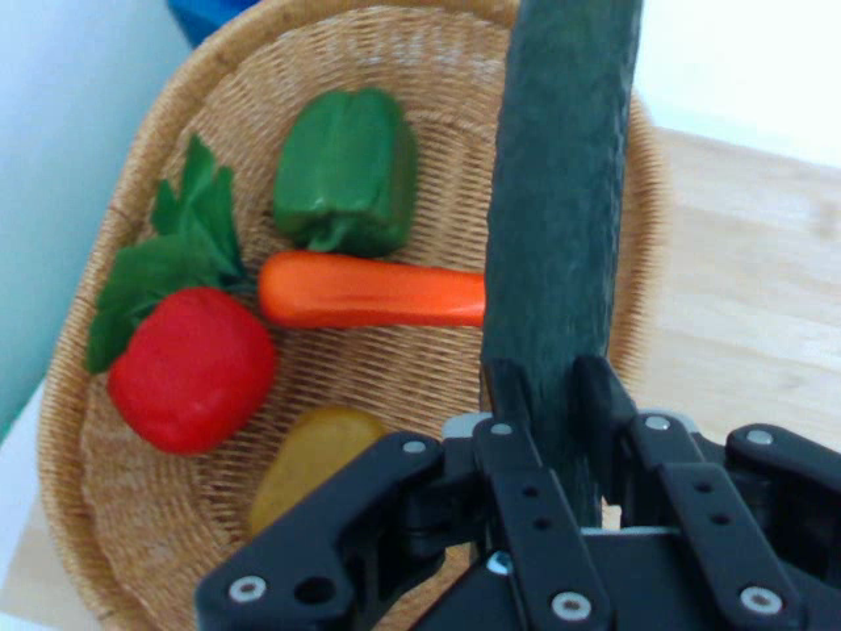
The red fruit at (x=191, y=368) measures 6.8 cm across.
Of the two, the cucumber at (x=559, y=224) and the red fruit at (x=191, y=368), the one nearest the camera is the cucumber.
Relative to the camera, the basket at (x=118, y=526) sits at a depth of 39.1 cm.
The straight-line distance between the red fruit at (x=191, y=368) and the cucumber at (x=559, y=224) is 23.7 cm.
